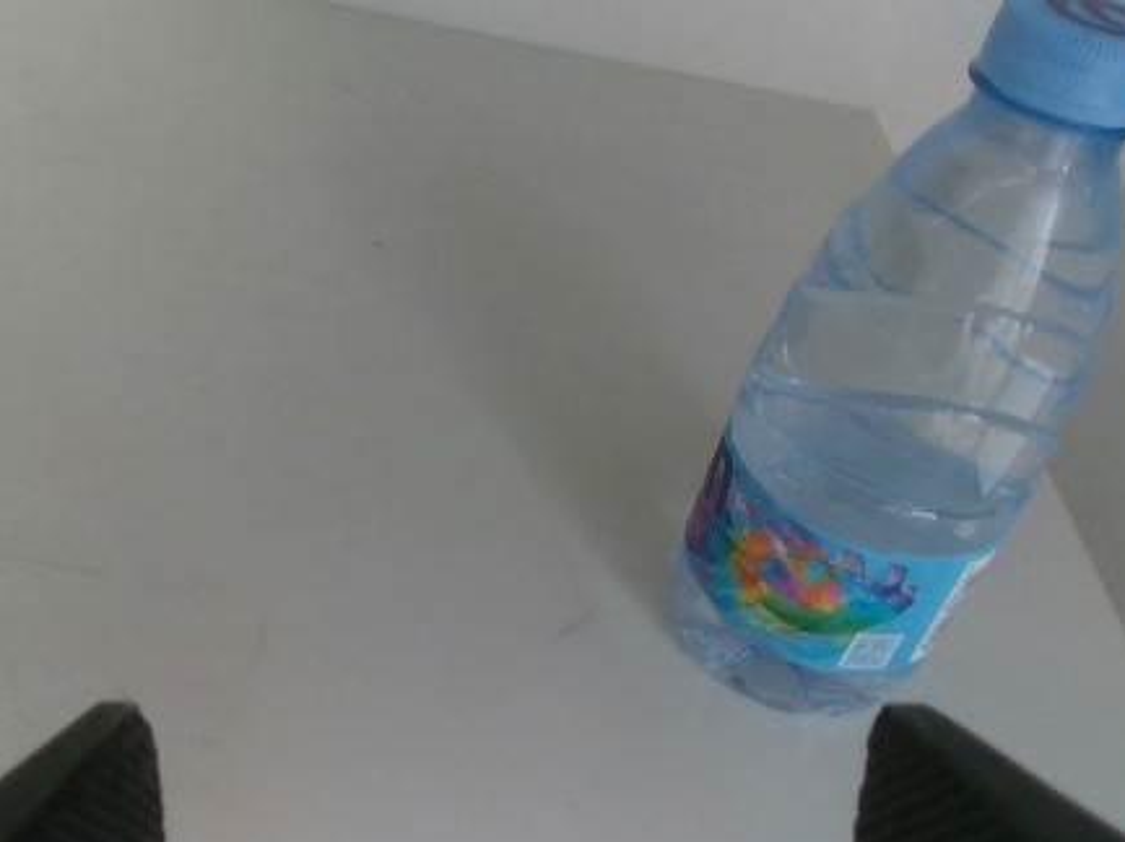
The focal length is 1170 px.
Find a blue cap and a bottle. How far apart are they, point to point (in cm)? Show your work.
Blue cap: at (1082, 55), depth ~ 19.5 cm
Bottle: at (926, 354), depth ~ 22.8 cm
Offset across the image ~ 4.8 cm
Depth offset = 22.8 - 19.5 = 3.3 cm
Straight-line distance = sqrt(offset across the image**2 + depth offset**2) = sqrt(4.8**2 + 3.3**2) = 5.8 cm
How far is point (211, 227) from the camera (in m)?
0.41
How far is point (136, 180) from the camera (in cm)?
42.1
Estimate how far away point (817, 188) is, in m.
0.52
